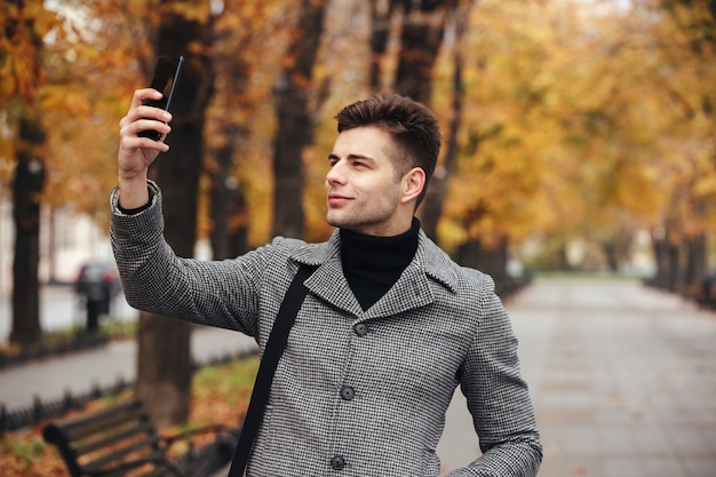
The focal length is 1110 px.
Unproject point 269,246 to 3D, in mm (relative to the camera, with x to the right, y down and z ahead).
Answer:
(-238, 21, 2973)

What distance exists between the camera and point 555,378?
54.2 feet

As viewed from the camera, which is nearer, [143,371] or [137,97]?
[137,97]

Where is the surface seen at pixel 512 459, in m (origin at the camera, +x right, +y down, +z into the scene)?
(0.39, 0.55, 2.76)

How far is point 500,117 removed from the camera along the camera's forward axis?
76.6ft

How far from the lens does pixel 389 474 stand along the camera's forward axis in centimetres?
266

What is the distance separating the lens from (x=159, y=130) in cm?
236

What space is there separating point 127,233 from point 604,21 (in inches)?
1044

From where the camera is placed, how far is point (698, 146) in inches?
818

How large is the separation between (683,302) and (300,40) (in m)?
32.8

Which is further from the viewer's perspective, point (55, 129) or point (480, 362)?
point (55, 129)

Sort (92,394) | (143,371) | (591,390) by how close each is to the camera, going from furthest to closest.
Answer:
(591,390) → (92,394) → (143,371)

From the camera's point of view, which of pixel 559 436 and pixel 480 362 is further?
pixel 559 436

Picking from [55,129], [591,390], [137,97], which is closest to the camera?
[137,97]

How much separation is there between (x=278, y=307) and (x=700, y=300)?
36904 mm

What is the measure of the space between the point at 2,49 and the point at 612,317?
30.2 meters

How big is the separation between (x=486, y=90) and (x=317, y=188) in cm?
447

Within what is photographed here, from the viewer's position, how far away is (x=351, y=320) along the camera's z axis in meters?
2.74

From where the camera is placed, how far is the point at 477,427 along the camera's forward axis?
2.88 meters

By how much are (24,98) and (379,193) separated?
385cm

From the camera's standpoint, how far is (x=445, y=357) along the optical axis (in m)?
2.73

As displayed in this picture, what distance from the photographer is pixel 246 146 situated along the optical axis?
2405 centimetres

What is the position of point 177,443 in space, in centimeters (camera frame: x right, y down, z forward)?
(-155, 176, 955)
